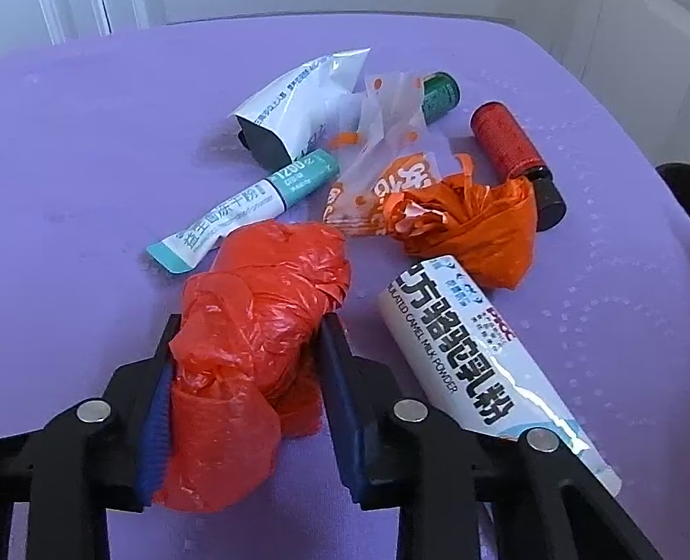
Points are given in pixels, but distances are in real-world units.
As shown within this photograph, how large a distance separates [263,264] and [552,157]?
182 millimetres

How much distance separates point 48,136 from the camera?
21.4 centimetres

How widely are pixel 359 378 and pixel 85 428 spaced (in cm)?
5.6

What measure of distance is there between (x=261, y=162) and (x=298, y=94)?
1.47 inches

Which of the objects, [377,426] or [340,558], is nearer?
[377,426]

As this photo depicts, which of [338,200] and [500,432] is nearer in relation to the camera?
[500,432]

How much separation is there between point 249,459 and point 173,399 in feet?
0.071

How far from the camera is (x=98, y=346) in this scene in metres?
0.141

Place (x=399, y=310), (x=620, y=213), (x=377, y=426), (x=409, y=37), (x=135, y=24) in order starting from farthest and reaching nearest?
1. (x=135, y=24)
2. (x=409, y=37)
3. (x=620, y=213)
4. (x=399, y=310)
5. (x=377, y=426)

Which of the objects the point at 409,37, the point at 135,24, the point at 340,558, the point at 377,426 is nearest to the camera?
the point at 377,426

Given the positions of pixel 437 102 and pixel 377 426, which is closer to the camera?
pixel 377 426

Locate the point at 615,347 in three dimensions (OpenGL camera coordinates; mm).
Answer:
(108, -30, -153)

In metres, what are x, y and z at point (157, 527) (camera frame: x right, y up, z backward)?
(-0.050, -0.075, -0.108)

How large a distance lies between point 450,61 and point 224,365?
0.275m

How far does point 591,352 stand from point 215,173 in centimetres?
18.1

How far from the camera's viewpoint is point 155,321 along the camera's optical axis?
15.0 centimetres

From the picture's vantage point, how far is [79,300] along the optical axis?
0.495 feet

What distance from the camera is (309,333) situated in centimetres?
11.4

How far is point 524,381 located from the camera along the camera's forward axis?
0.124m

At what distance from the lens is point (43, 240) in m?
0.167

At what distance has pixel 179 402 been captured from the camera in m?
0.089

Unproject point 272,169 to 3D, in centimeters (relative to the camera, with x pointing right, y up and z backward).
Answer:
(-3.3, 5.1, -20.1)

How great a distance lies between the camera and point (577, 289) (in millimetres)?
169
